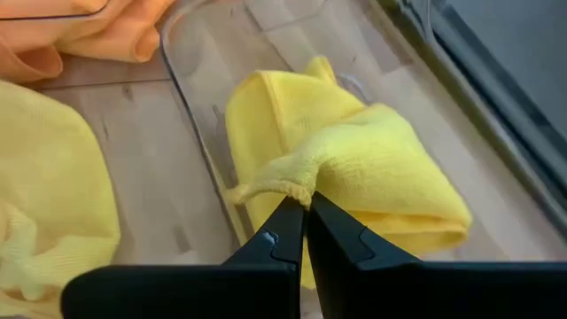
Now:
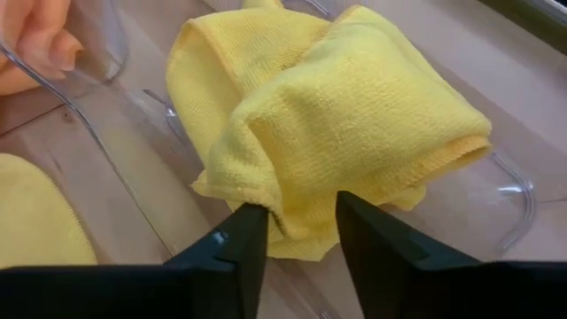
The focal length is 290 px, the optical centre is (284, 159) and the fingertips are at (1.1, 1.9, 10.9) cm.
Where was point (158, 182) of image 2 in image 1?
[194, 176]
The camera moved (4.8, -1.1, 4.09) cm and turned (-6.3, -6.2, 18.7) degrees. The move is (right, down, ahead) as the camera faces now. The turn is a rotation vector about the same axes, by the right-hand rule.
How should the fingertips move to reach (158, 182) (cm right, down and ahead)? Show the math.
Match in image 1: (194, 176)
Lens distortion: small
Without the rotation = (194, 176) rotated by (6.3, 6.2, -18.7) degrees = (232, 167)
Parallax in x = 232 - 158 = 74 px
Pixels from centre = 232 - 284 = -52 px
Depth = (focal length × move right - pixels from centre × move ahead) / parallax = (290 × 4.8 - (-52) × 4.09) / 74 = (1392 - (-212.68)) / 74 = 1604.68 / 74 = 21.7 cm
Right of the camera = (x - centre x) × depth / focal length = (158 - 284) × 21.7 / 290 = -9.4 cm
Down from the camera = (y - centre y) × depth / focal length = (182 - 159) × 21.7 / 290 = 1.7 cm
From the fingertips = (right, down, depth) - fingertips = (-9.4, 1.7, 21.7) - (1.1, 1.9, 10.9) = (-10.5, -0.2, 10.8) cm
Between the fingers? no
